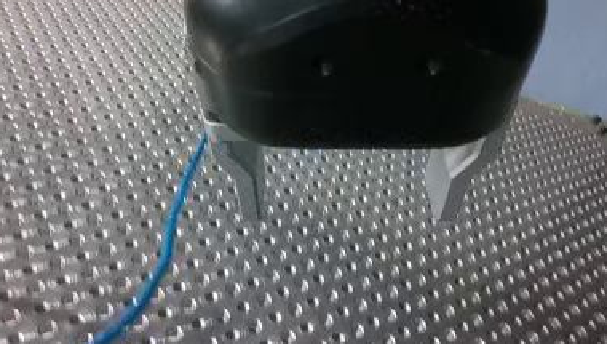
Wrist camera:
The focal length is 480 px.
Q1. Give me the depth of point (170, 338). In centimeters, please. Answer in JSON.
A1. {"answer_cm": 26.4}

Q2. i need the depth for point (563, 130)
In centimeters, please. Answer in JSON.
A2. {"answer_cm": 60.2}

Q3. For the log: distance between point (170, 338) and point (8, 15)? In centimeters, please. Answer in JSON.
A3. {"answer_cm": 40.7}

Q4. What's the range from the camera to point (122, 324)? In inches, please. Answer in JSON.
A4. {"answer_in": 10.4}

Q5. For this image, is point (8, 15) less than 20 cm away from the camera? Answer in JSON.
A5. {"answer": false}

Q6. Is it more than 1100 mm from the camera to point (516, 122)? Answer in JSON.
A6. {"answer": false}

